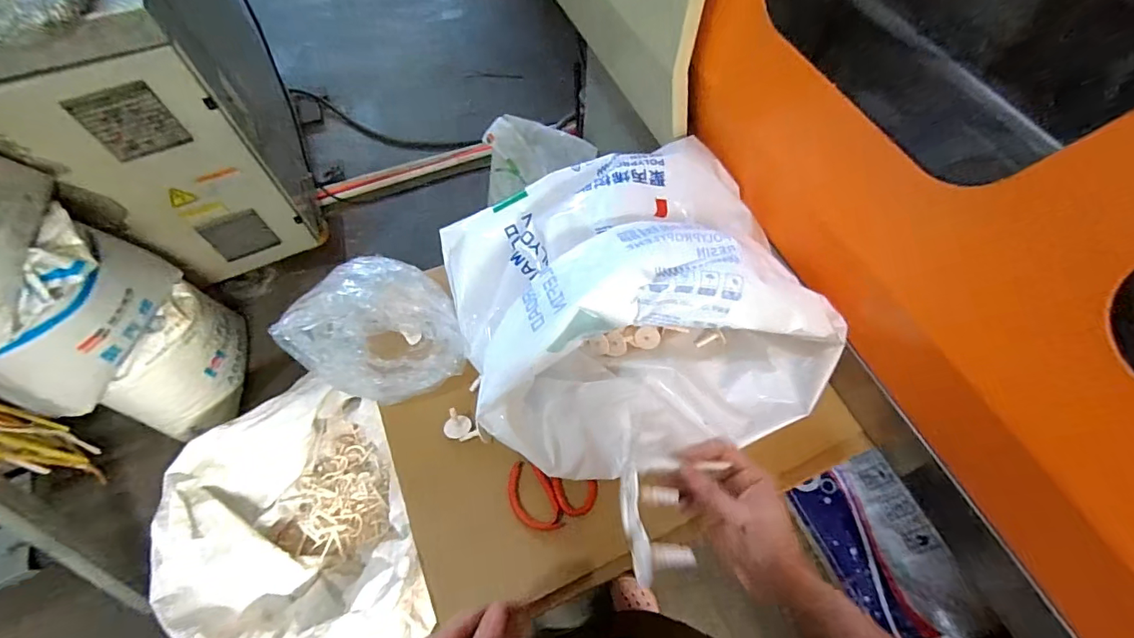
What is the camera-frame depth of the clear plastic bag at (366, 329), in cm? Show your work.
Opposite edges: (324, 278), (434, 388)
Physical size across the view ≈ 20.0 cm
Apparent size = √((434 - 324)² + (388 - 278)²) = 156 px
Focal length ≈ 480 px
Depth = focal length × physical size / apparent size = 480 × 20.0 / 156 = 61.5 cm
